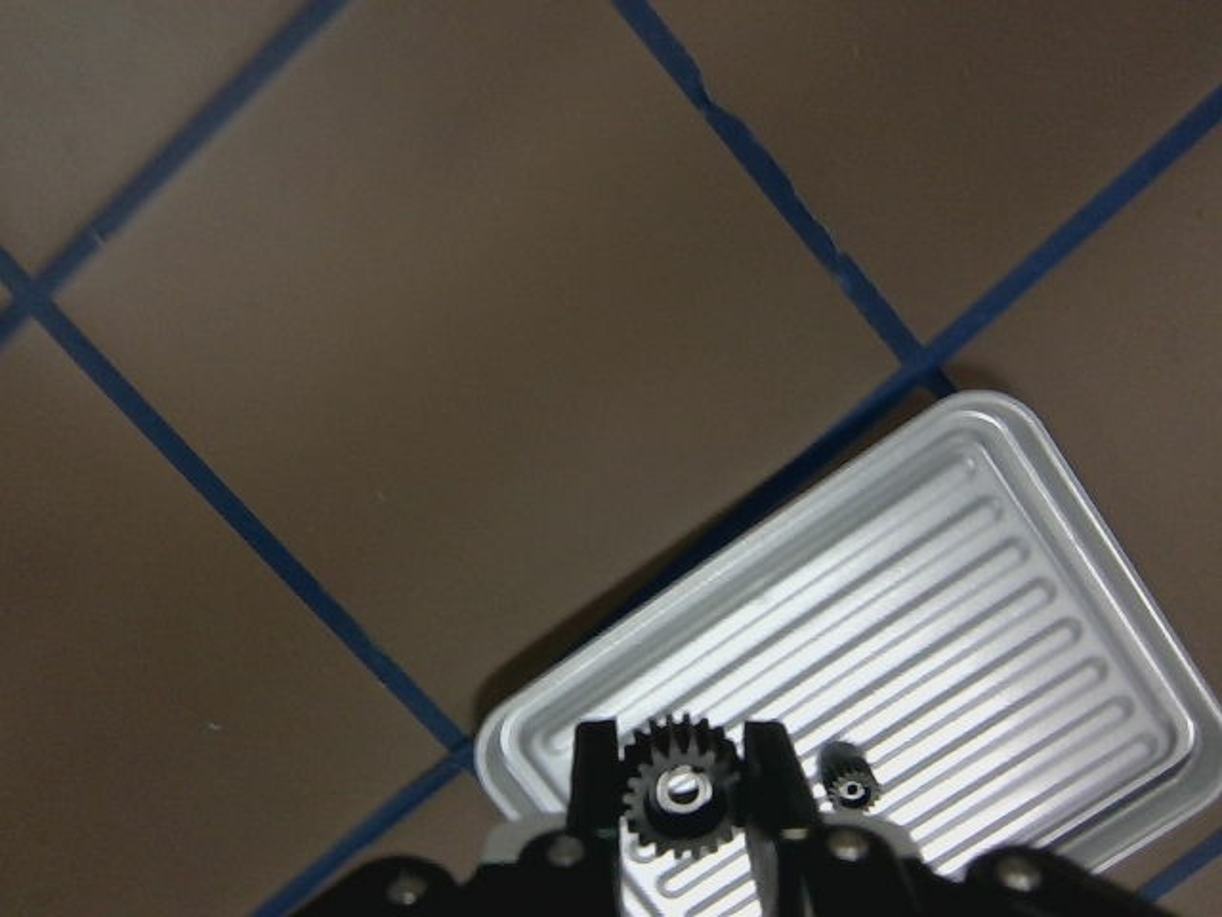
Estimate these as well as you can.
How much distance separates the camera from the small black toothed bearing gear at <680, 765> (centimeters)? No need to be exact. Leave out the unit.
14
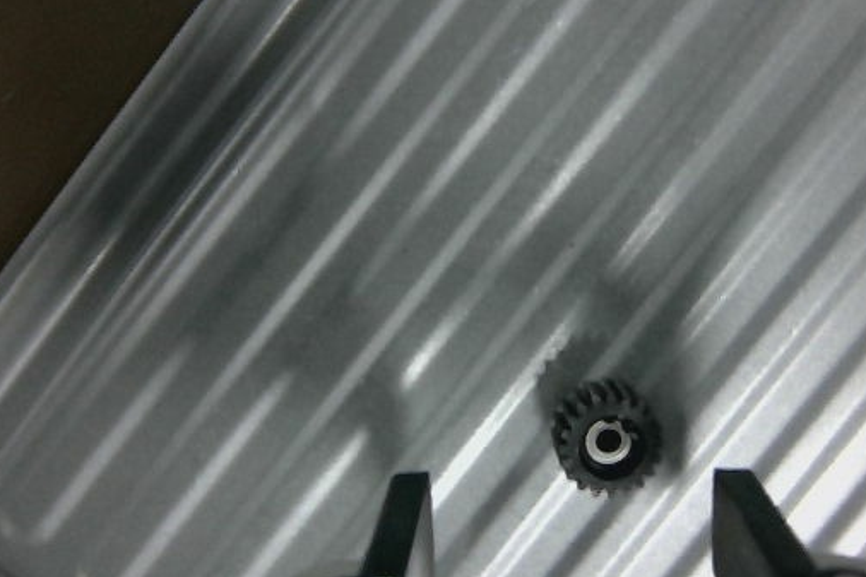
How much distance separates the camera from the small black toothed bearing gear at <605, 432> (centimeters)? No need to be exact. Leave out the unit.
16
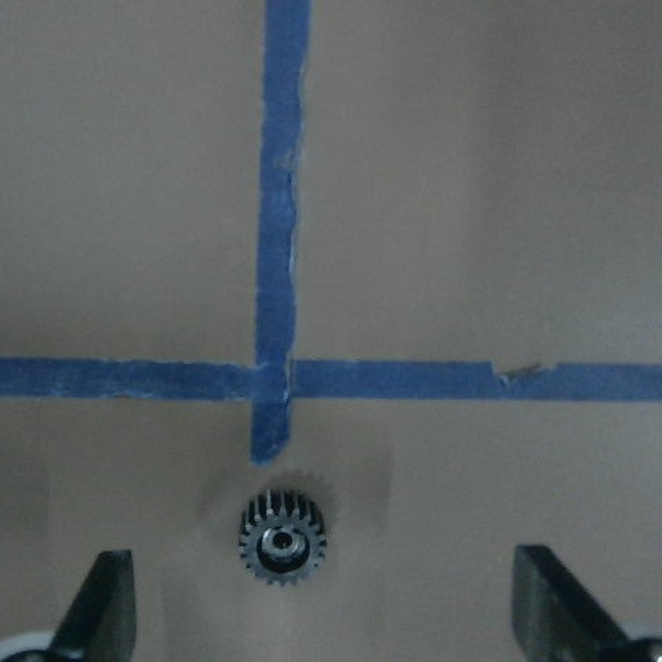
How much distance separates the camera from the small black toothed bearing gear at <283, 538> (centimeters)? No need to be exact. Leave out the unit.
16
